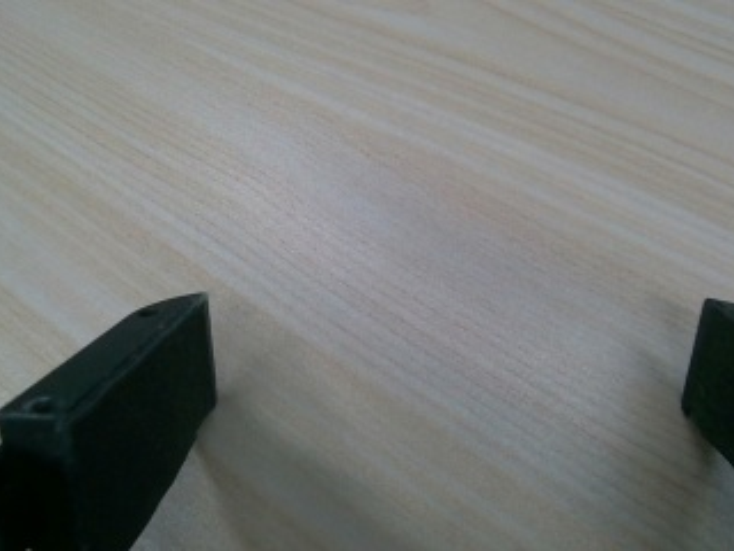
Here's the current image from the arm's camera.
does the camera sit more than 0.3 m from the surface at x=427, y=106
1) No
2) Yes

1) No

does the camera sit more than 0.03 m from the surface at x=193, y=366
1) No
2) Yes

2) Yes

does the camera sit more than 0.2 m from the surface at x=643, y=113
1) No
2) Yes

1) No

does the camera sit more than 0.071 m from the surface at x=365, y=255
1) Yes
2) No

1) Yes

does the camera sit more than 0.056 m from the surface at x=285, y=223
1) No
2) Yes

2) Yes

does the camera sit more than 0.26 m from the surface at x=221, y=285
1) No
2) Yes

1) No

